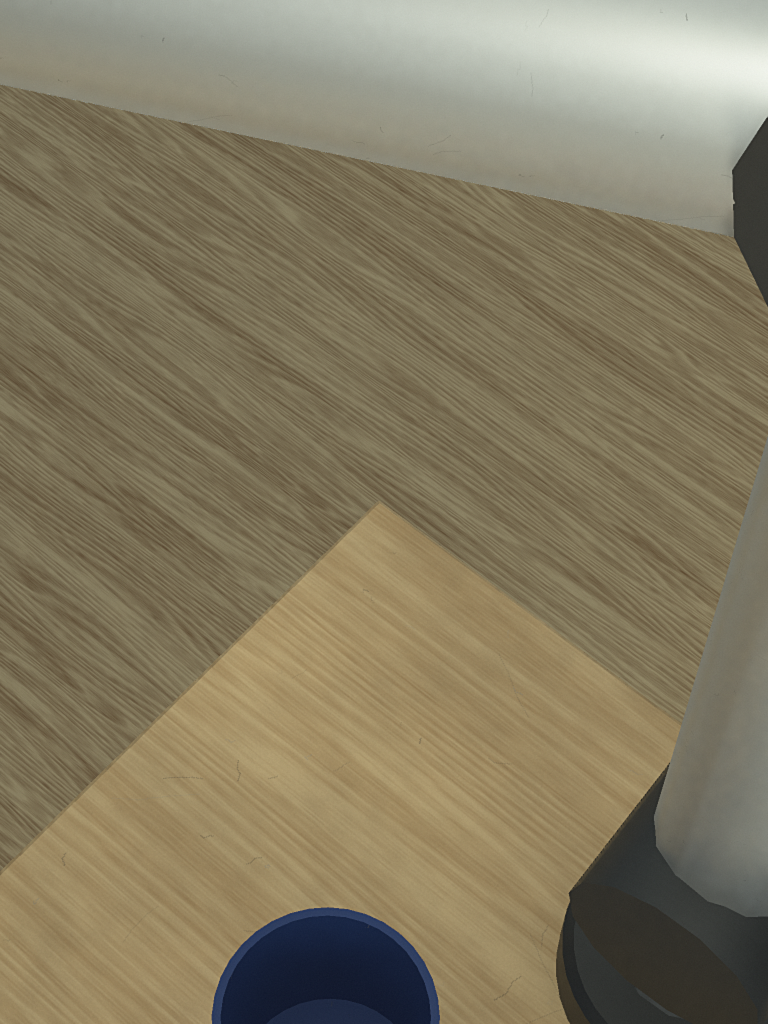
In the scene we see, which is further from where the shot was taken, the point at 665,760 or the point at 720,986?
the point at 665,760

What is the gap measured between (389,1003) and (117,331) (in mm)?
1374

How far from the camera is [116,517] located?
1.919 meters

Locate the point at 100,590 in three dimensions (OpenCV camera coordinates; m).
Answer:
(-0.268, 0.074, 1.877)

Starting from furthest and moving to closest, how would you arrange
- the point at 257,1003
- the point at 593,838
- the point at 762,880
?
the point at 593,838, the point at 257,1003, the point at 762,880

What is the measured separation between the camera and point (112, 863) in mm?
793

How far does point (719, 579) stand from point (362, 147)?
60.34 inches

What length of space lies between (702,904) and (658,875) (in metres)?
0.017

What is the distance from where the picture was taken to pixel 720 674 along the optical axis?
1.754 ft

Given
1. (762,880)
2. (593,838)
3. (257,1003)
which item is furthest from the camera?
(593,838)

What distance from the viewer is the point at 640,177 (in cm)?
37.3

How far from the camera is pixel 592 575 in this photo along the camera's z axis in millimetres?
1892

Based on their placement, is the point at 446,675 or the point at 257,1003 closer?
the point at 257,1003

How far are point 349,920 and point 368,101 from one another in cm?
37.1

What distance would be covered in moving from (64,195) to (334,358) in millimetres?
361

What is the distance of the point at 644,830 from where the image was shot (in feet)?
2.153

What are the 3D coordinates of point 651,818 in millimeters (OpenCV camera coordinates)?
(89, 102, 659)

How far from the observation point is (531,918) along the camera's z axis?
0.783 meters

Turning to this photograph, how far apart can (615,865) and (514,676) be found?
19.5cm

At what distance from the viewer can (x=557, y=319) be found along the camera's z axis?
2050mm

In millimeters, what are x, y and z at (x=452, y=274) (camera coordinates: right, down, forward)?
(72, -248, 2079)

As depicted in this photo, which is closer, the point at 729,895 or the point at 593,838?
the point at 729,895

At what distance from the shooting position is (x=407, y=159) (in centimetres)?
39.8
